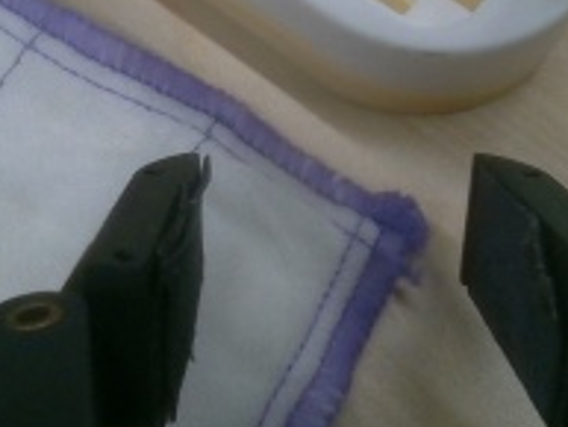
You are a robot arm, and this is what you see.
> I'd like the distance from the camera to the spot at pixel (537, 425).
a. 58 millimetres
b. 30 millimetres
c. 220 millimetres
d. 113 millimetres
d. 113 millimetres
> the spot at pixel (169, 69) further from lens than the spot at pixel (154, 396)
a. Yes
b. No
a. Yes
> What's the as-the-crow-flies distance from the spot at pixel (537, 425) to the spot at pixel (484, 266)?
a. 58 millimetres
b. 16 millimetres
c. 38 millimetres
d. 25 millimetres
c. 38 millimetres
> The spot at pixel (484, 266) vs the spot at pixel (172, 22), which is nearer the lens?
a. the spot at pixel (172, 22)
b. the spot at pixel (484, 266)
b. the spot at pixel (484, 266)
